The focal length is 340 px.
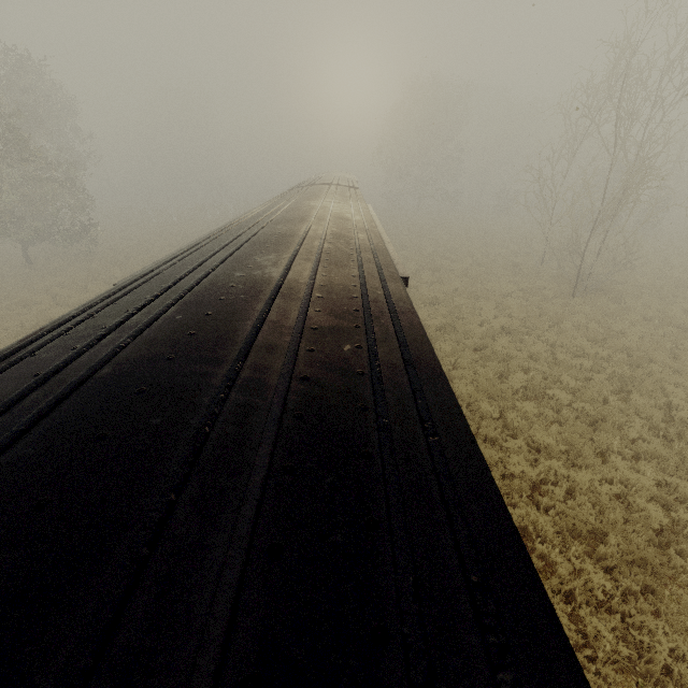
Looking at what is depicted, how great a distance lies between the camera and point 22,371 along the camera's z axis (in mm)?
2230

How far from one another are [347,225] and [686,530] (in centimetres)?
869

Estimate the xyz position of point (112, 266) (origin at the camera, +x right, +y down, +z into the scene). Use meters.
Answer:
(-16.11, -5.42, 23.92)

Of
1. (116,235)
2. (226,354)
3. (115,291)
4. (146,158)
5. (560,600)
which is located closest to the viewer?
(226,354)

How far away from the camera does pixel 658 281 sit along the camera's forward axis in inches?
735

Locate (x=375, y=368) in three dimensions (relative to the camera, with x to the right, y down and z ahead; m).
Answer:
(0.20, 0.15, 2.18)

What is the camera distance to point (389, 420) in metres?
1.77

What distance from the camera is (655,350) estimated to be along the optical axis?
1245 centimetres

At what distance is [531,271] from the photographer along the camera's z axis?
2117cm

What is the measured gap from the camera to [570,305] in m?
16.3

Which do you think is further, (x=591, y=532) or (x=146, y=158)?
(x=146, y=158)

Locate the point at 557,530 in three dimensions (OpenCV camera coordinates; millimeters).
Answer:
(4085, 3571, 6586)

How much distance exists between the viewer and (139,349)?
7.33 feet

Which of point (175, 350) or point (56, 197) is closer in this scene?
point (175, 350)

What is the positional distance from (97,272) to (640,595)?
94.0ft

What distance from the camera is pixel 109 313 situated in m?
3.06

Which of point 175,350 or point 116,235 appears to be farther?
point 116,235

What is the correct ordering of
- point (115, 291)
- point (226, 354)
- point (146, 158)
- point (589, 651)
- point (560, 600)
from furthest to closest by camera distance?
1. point (146, 158)
2. point (560, 600)
3. point (589, 651)
4. point (115, 291)
5. point (226, 354)
